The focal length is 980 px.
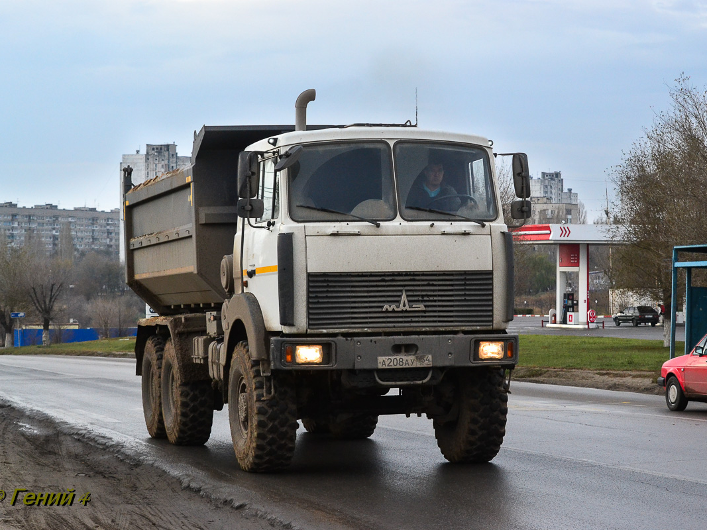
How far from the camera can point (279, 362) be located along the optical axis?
8.17m

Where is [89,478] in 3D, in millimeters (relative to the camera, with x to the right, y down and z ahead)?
(-2494, 2021, 9304)

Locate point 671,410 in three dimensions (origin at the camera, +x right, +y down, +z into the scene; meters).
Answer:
(5.20, 2.38, 15.97)

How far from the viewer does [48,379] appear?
27446 millimetres

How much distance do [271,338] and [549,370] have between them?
716 inches

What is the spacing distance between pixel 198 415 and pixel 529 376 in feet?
49.3

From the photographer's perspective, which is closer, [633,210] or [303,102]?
[303,102]

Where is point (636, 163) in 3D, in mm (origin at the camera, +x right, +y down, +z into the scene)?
(9693, -3462, 33481)

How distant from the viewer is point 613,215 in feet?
117

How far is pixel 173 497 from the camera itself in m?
8.14

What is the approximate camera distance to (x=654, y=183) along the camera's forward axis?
31.0m

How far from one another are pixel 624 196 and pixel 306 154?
27.7 meters

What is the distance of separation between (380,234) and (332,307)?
756mm

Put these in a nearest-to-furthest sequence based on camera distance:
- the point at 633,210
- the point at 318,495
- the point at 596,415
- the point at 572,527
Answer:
the point at 572,527, the point at 318,495, the point at 596,415, the point at 633,210

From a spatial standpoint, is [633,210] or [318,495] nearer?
[318,495]

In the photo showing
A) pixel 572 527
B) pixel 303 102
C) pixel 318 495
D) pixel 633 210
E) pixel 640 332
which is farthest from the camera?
pixel 640 332

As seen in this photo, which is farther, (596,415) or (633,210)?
(633,210)

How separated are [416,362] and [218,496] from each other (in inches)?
77.4

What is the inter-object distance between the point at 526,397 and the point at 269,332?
416 inches

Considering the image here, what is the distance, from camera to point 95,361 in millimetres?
42541

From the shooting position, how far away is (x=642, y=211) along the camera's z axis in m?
33.2

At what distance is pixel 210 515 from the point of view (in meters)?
7.34

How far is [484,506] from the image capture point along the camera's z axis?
732 cm
